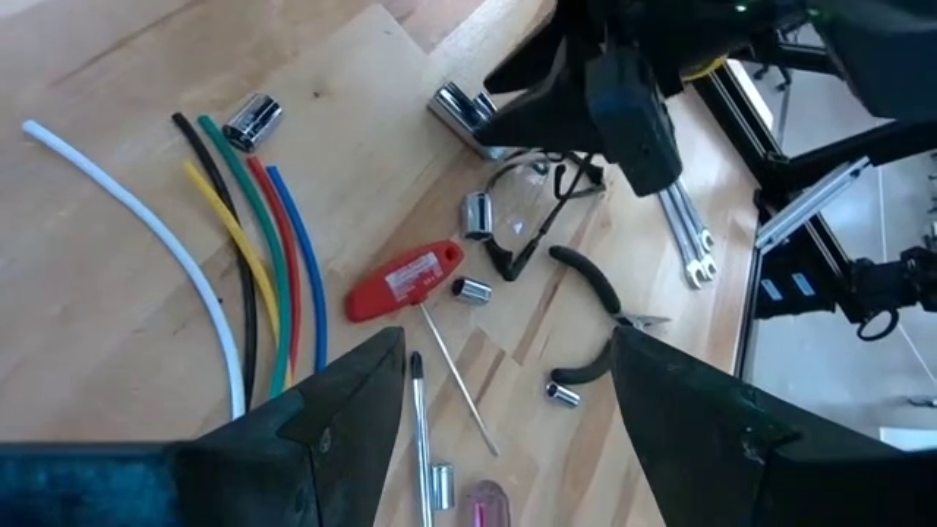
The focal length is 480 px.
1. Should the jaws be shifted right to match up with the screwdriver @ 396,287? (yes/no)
no
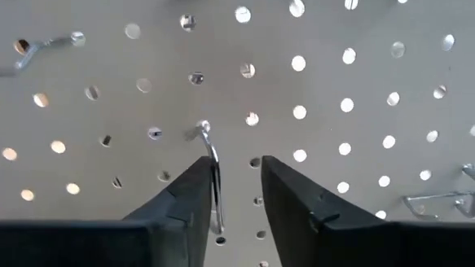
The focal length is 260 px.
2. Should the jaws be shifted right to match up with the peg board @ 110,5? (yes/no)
no
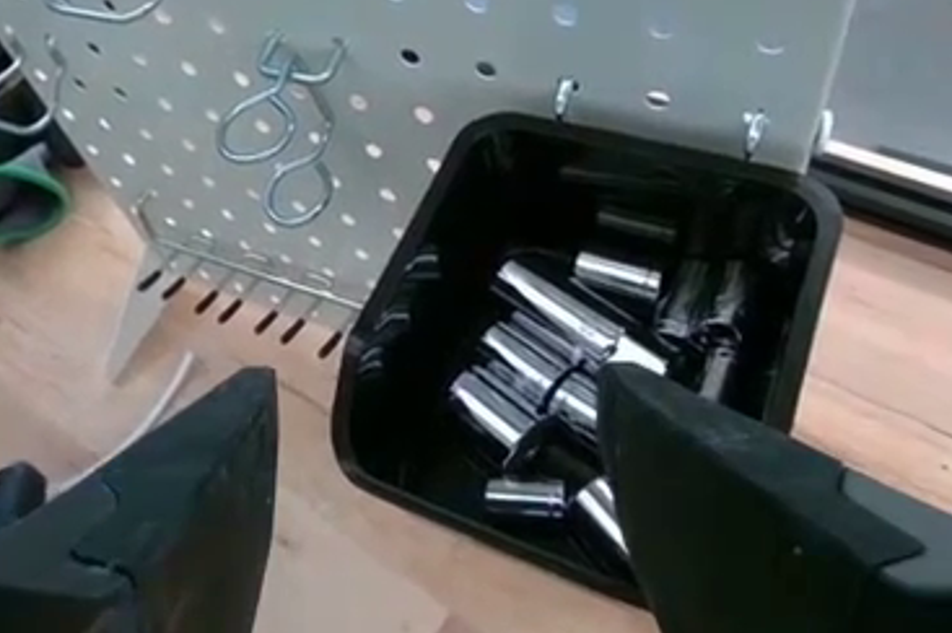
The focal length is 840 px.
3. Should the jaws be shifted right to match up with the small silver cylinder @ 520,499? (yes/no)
yes
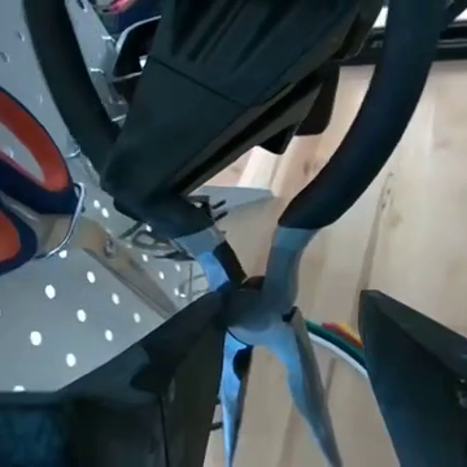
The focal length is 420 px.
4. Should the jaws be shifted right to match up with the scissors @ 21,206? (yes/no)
no
